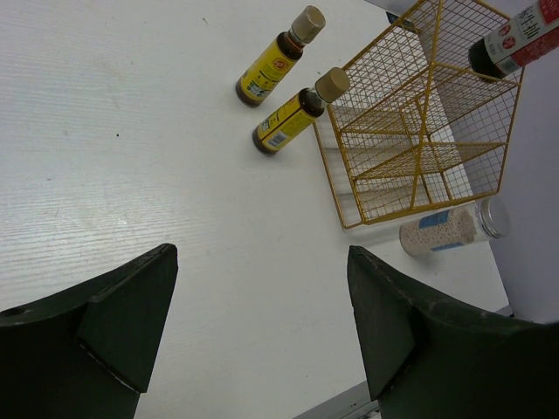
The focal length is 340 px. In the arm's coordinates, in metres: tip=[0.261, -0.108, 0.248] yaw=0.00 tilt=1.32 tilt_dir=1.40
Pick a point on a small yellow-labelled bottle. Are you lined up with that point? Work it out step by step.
Small yellow-labelled bottle: at (306, 106)
Where the gripper would land, going straight down: (135, 304)
Gap right in the image: about 0.126 m
Gap up in the image: about 0.213 m
Image right, in the arm's axes = (cos(yaw), sin(yaw)) = (cos(0.00), sin(0.00)) = (1.000, 0.000)
Image up, in the arm's axes = (-sin(yaw), cos(yaw)) = (0.000, 1.000)
Move = gap right * image right + gap up * image up = 0.126 * (1.000, 0.000) + 0.213 * (0.000, 1.000) = (0.126, 0.213) m
Goal = tip + move = (0.261, -0.108) + (0.126, 0.213) = (0.387, 0.105) m
Length of the move = sqrt(0.126^2 + 0.213^2) = 0.247 m
Lined up (within 0.02 m)? 0.247 >= 0.02, so no
